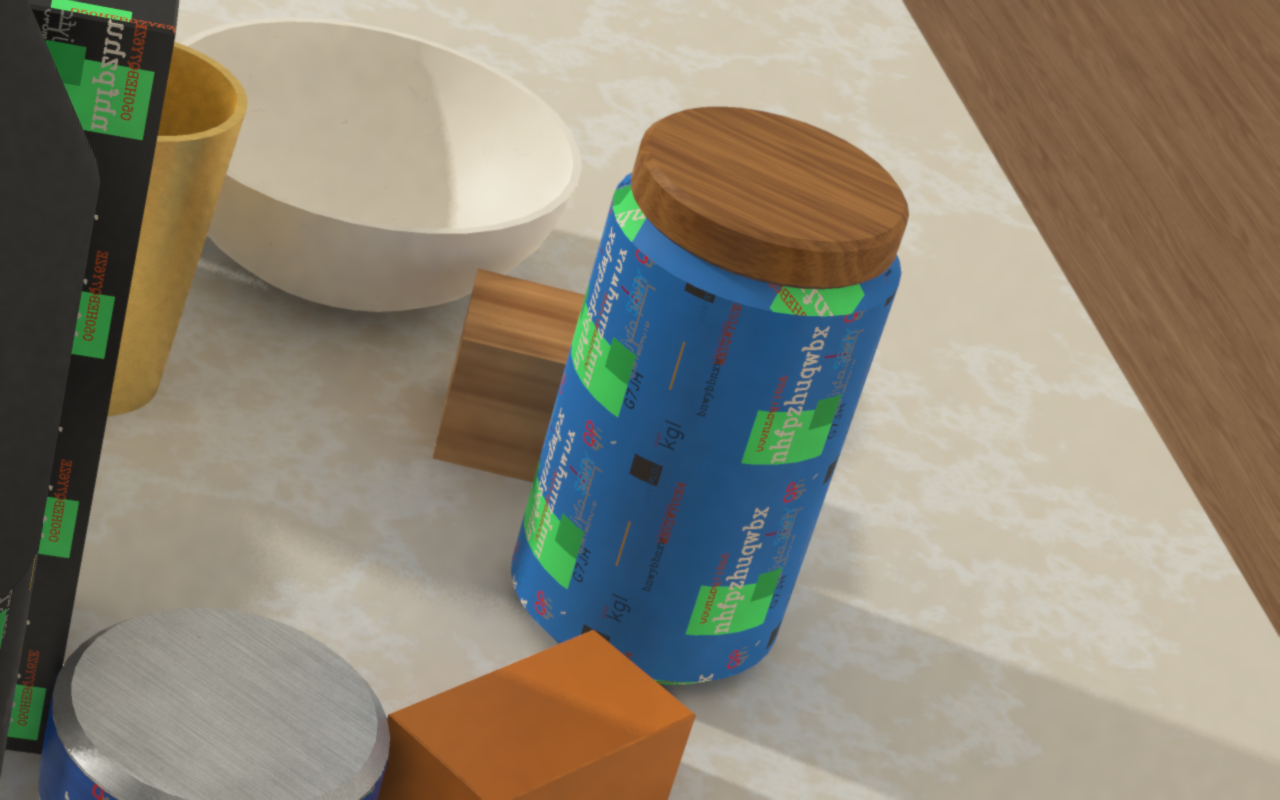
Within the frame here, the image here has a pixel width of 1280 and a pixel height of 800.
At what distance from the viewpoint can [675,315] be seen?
0.742 m

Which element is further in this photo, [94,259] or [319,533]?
[319,533]

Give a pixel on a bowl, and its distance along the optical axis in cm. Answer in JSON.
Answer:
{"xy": [381, 164], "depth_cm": 100.1}

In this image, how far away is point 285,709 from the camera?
27.65 inches

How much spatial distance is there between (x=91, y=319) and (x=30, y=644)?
3.84 inches

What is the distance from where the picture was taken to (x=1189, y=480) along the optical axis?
7.317 ft

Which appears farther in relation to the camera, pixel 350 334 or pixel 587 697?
pixel 350 334

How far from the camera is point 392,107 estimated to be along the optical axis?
1.004m

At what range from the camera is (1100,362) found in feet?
3.415

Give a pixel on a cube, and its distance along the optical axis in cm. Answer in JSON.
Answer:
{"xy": [507, 375], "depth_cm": 85.9}

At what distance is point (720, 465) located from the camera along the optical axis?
29.94 inches

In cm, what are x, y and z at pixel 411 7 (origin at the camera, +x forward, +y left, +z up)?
(115.0, 9.4, 16.2)

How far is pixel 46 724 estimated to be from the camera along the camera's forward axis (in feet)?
2.336

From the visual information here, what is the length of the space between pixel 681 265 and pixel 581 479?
7.7 cm

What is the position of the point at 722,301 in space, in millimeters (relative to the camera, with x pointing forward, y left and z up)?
(735, -22, 26)

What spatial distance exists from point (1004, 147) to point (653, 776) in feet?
6.517

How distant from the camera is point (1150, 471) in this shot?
38.67 inches

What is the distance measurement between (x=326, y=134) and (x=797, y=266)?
314 millimetres

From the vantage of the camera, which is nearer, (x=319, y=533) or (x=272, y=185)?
(x=319, y=533)
